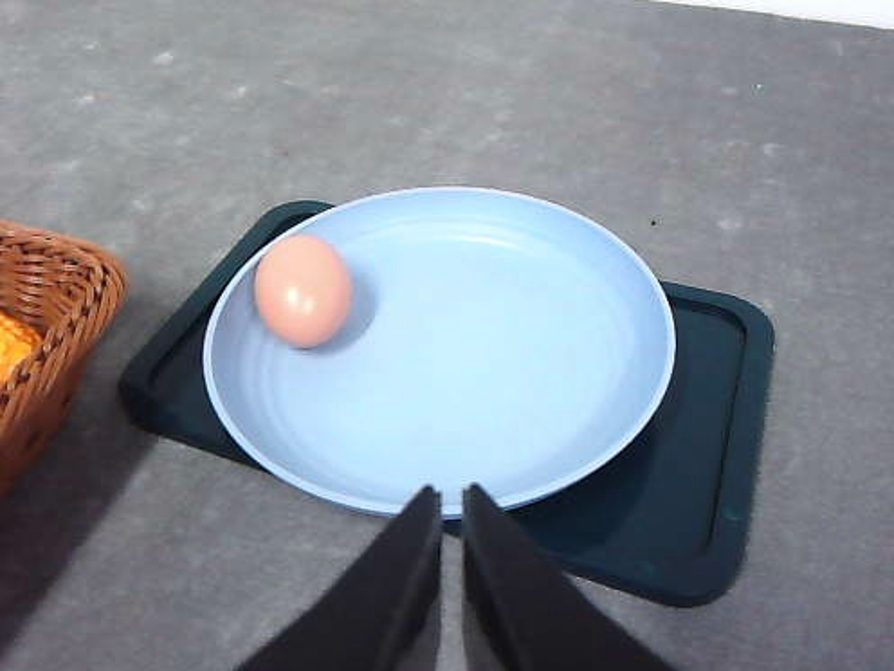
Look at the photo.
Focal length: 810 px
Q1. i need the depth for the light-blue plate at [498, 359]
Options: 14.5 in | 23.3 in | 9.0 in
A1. 14.5 in

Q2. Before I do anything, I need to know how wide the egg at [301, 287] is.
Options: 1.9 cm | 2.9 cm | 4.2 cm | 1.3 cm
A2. 4.2 cm

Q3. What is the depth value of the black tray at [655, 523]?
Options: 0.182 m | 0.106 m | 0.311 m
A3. 0.311 m

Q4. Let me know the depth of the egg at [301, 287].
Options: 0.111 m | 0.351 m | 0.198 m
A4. 0.351 m

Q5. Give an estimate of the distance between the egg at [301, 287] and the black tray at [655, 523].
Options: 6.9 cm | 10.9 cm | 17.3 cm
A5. 17.3 cm

